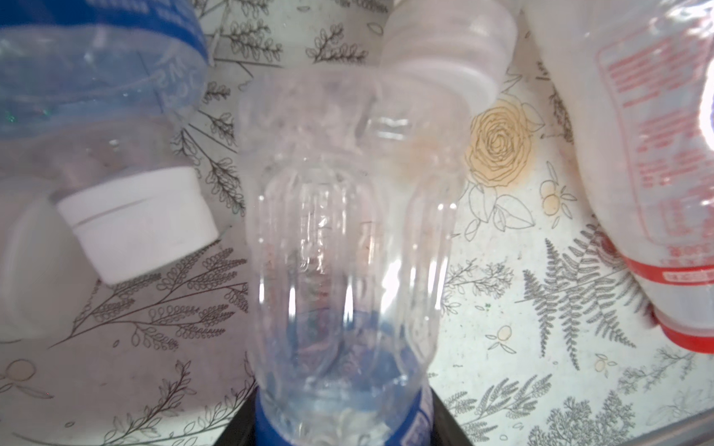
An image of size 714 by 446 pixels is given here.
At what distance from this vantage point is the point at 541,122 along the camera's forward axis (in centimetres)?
14.6

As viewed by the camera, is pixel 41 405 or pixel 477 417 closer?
pixel 41 405

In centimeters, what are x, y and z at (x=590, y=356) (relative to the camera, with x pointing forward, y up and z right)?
(16.8, -7.4, 13.7)

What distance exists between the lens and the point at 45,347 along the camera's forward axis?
0.096 m

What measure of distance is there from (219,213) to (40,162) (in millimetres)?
52

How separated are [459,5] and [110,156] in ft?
0.321

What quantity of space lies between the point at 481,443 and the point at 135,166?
195mm

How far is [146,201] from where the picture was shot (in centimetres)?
6.5

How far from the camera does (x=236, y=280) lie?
0.113 metres

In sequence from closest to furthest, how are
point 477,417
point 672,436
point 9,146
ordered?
point 9,146 < point 477,417 < point 672,436

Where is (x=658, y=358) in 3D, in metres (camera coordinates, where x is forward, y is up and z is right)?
(0.183, -0.080, 0.190)

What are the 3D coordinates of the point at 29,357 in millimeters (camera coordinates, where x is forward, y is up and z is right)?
(95, -46, -120)

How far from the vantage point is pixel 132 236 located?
6.4 centimetres

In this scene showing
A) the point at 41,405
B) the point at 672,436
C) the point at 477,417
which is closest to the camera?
the point at 41,405

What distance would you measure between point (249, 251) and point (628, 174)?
5.97 inches

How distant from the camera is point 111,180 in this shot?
0.062 m

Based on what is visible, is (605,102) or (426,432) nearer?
(426,432)

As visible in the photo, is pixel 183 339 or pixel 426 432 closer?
pixel 426 432

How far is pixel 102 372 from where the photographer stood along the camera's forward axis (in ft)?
0.333

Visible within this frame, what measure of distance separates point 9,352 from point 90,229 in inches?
3.26

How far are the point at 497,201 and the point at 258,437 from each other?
13.5 cm

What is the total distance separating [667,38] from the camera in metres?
0.092

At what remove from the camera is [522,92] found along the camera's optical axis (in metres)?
0.142
